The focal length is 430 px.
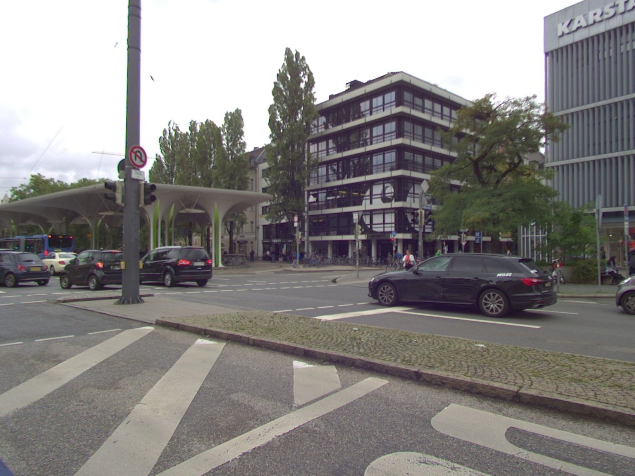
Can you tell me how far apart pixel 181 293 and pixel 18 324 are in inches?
282

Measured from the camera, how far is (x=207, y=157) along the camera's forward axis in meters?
77.0

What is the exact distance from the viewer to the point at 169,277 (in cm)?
1789

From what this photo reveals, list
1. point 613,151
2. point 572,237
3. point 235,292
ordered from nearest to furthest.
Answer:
point 235,292, point 572,237, point 613,151

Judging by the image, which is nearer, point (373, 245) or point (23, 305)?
point (23, 305)

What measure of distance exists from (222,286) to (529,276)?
1399cm

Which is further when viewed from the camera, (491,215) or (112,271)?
(491,215)

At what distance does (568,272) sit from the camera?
9.06 meters

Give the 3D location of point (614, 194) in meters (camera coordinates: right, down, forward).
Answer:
(21.98, -3.15, 31.56)

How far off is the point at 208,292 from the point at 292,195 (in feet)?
135

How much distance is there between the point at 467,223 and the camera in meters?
19.1

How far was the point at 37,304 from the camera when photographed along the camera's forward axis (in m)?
11.6

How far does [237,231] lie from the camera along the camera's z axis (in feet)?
236

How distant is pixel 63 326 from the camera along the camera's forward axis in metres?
8.22

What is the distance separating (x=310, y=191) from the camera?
60.8m

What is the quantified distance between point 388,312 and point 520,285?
2959 millimetres

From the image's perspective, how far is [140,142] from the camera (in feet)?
37.0

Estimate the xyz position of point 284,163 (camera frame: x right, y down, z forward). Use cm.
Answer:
(-423, -925, 5442)

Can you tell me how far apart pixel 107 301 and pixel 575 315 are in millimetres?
12016

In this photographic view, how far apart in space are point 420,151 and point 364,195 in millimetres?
8631

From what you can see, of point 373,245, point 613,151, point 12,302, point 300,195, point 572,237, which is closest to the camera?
point 12,302

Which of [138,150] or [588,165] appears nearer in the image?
[138,150]

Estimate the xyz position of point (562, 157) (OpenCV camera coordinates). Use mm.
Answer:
(20152, -6477, 35050)
